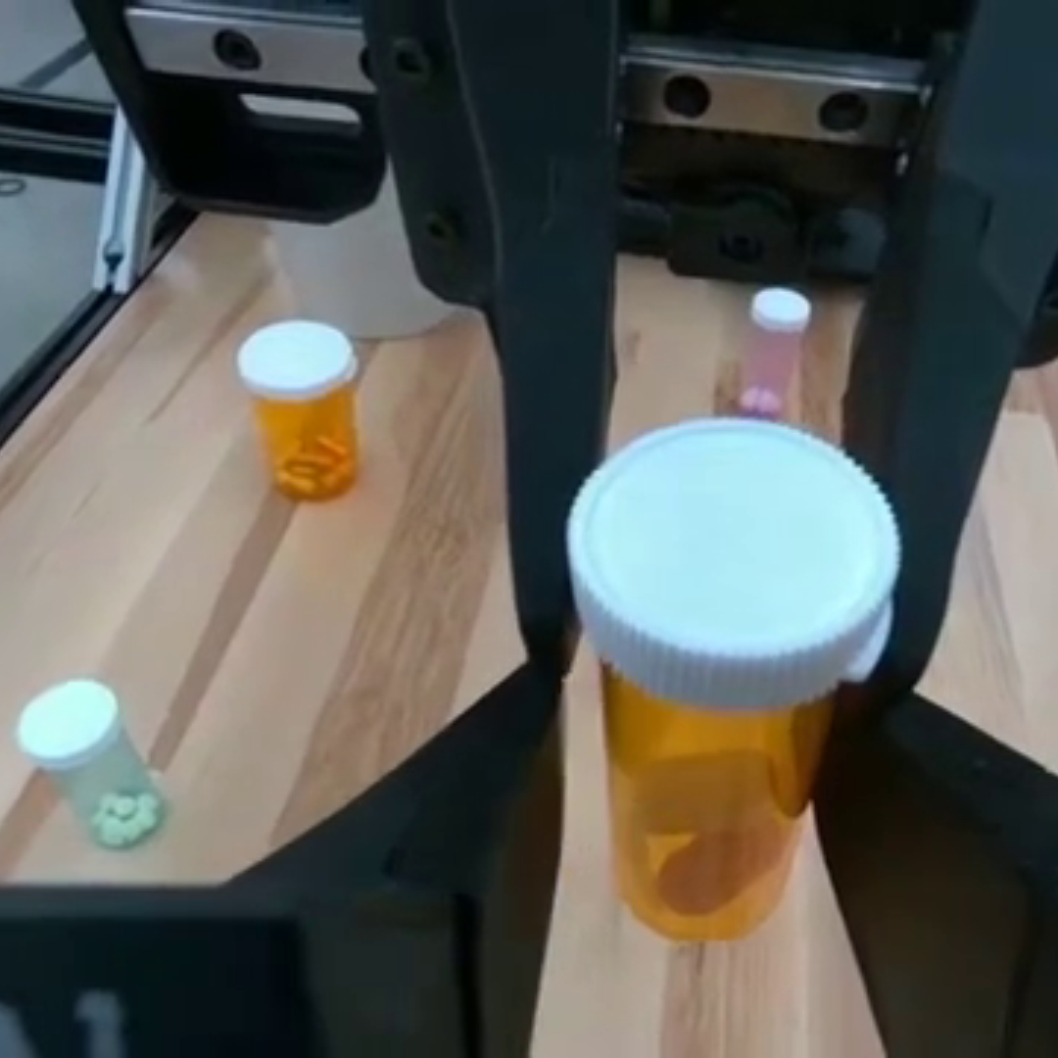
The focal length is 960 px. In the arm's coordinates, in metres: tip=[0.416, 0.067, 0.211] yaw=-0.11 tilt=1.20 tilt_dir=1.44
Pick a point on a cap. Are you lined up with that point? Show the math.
Cap: at (733, 559)
Where the gripper would land, going straight down: (688, 697)
Offset right in the image ≈ -0.001 m
Offset up in the image ≈ -0.012 m, after correcting for the viewing angle (in raw pixels, the point is above the landing spot)
Image right, in the arm's axes = (cos(yaw), sin(yaw)) = (cos(-0.11), sin(-0.11)) = (0.994, -0.110)
Image up, in the arm's axes = (-sin(yaw), cos(yaw)) = (0.110, 0.994)
Move = offset right * image right + offset up * image up = -0.001 * (0.994, -0.110) + (-0.012) * (0.110, 0.994) = (-0.002, -0.012) m
Target = tip + move = (0.416, 0.067) + (-0.002, -0.012) = (0.414, 0.055) m
Length of the move = sqrt((-0.002)^2 + (-0.012)^2) = 0.012 m
Lined up (within 0.02 m)? 0.012 < 0.02, so yes
